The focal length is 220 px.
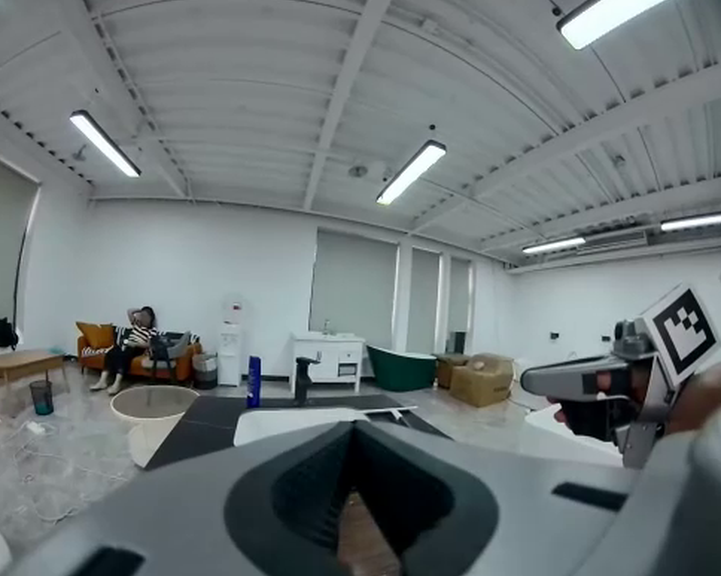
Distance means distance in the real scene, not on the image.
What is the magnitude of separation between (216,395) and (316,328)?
1.71 m

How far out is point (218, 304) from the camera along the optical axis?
287.3 centimetres

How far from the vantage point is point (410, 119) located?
176.4 centimetres

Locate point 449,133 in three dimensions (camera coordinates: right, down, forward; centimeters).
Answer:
(82.6, -146.2, 185.5)

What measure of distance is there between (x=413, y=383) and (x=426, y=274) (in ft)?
6.82

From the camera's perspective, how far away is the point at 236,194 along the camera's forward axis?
9.612ft

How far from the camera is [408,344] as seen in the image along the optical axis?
3.97 metres

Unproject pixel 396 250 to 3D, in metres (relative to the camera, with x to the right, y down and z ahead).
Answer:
(0.665, -0.685, 4.088)

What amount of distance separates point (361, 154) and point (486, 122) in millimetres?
1265

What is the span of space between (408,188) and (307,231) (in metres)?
1.64

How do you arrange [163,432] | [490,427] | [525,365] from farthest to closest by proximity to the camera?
1. [525,365]
2. [490,427]
3. [163,432]

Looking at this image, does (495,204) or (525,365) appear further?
(525,365)

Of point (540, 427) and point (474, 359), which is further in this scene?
point (474, 359)

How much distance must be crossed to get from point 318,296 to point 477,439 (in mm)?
2819

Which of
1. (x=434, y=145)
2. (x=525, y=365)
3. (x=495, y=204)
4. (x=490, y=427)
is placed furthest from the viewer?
(x=525, y=365)

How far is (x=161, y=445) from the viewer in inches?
13.34

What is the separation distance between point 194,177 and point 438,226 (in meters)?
4.00

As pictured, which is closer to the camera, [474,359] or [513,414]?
[513,414]

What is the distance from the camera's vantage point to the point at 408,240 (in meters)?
4.14

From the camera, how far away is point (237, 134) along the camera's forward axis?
6.225 feet

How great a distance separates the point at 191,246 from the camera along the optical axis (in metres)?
2.79

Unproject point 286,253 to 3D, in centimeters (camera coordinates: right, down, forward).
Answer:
(-111.5, -53.6, 332.3)

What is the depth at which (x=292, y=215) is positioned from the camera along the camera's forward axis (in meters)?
3.41
